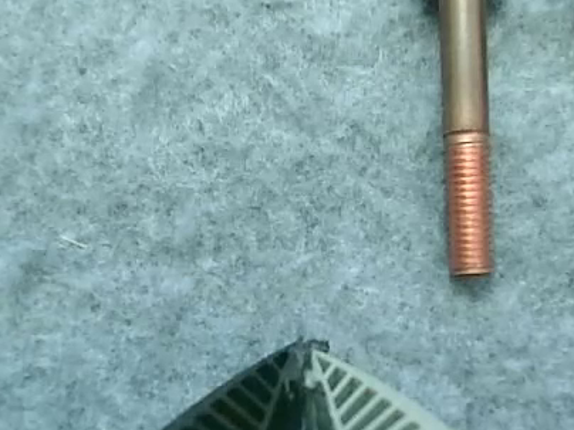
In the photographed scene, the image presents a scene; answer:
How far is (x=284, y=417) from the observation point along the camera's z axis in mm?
116

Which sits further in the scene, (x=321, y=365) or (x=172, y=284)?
(x=172, y=284)

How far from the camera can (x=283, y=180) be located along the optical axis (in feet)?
0.470

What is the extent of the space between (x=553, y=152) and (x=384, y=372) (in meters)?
0.060

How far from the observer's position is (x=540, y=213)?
13.3 cm

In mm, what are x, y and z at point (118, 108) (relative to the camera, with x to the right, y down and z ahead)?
(-38, -24, 152)

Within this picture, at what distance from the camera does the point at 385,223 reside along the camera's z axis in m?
0.138

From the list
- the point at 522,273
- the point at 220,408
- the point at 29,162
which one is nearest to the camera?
the point at 220,408

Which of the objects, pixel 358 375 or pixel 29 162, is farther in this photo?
pixel 29 162

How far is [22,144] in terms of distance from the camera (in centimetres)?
15.4

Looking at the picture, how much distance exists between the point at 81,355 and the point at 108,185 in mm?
38

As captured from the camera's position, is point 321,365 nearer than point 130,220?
Yes

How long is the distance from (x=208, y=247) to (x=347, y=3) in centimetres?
6.3

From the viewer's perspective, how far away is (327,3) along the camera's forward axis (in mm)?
148

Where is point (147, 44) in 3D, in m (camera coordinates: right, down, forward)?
(-0.032, -0.039, 0.154)

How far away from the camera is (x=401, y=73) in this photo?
14.3 cm

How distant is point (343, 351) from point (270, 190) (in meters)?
0.039

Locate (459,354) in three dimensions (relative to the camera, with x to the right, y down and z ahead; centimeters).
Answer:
(3.6, 2.9, 13.1)

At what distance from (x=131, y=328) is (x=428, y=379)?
6.6 cm

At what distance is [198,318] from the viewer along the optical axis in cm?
14.1

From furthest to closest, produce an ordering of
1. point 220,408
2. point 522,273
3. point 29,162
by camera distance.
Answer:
point 29,162
point 522,273
point 220,408

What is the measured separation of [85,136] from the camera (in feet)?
0.500

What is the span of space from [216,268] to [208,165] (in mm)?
23
